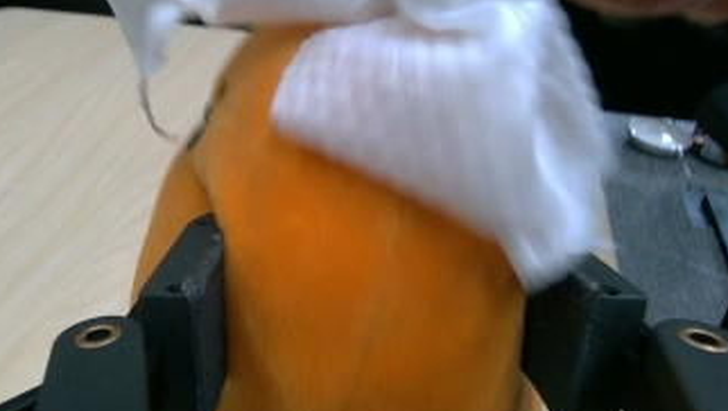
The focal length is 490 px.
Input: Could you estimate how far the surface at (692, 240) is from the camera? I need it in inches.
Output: 50.2 in.
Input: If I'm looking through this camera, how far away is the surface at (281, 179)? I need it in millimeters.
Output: 81 mm.
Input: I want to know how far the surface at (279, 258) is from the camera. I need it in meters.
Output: 0.079 m.
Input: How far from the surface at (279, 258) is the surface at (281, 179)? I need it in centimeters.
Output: 1.3 cm.
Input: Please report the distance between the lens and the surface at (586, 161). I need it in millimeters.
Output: 84 mm.
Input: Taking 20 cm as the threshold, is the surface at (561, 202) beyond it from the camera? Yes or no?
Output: No.
